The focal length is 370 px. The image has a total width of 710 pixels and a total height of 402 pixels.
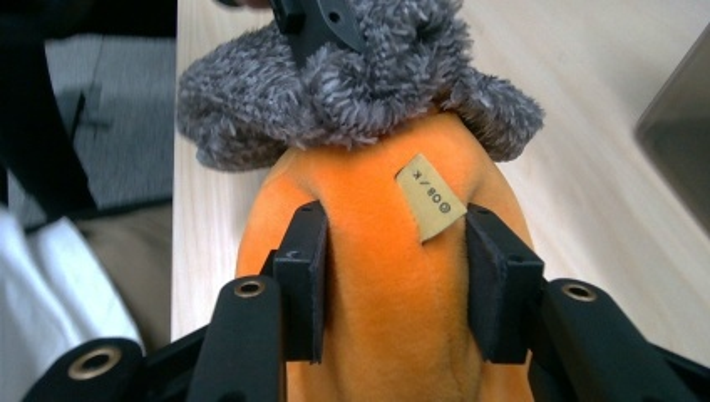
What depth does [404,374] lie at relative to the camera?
8.3 cm

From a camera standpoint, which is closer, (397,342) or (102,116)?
(397,342)

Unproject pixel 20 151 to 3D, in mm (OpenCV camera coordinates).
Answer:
(-342, -50, 370)

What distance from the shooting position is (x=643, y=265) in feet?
0.719

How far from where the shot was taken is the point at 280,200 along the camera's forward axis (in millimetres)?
107

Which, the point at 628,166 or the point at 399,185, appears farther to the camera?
the point at 628,166

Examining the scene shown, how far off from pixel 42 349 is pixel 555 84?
42.8 cm

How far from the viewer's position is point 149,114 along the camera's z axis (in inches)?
48.48

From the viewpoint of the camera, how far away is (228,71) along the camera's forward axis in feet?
0.396

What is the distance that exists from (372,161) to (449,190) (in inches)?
0.93

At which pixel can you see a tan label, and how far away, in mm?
[431, 200], 85 mm

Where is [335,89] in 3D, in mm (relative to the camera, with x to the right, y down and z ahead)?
(-5, -27, 87)

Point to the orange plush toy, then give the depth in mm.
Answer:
(369, 191), 92 mm

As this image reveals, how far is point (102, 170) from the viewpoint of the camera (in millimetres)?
1090

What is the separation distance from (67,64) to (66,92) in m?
0.200

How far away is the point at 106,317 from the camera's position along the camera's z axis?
0.252m

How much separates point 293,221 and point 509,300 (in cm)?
5.0

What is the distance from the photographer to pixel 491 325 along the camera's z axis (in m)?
0.076

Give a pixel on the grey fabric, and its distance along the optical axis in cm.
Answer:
[352,76], 8.9 cm

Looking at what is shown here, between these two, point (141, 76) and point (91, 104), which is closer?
point (91, 104)
